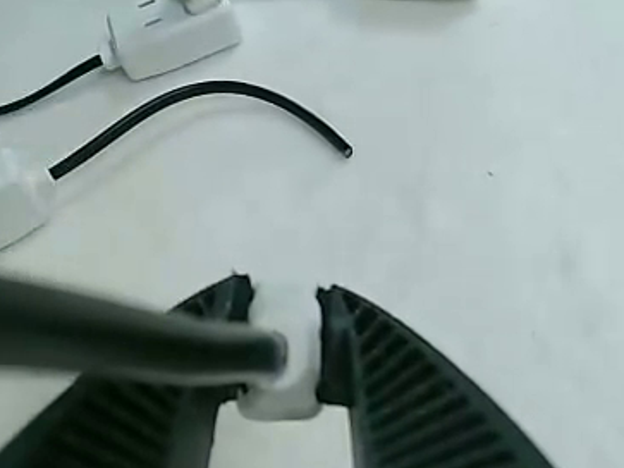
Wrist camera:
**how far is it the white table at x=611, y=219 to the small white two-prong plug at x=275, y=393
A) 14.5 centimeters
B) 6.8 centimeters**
A) 14.5 centimeters

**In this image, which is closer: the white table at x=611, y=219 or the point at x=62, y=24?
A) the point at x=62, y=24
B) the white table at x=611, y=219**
B) the white table at x=611, y=219

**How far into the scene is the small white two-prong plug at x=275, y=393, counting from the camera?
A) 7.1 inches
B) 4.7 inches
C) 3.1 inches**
B) 4.7 inches

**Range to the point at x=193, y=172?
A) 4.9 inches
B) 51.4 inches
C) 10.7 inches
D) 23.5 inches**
C) 10.7 inches

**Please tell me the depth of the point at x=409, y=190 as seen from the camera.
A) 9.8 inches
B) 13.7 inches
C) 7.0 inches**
A) 9.8 inches

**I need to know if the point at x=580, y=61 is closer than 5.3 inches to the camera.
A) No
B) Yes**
A) No

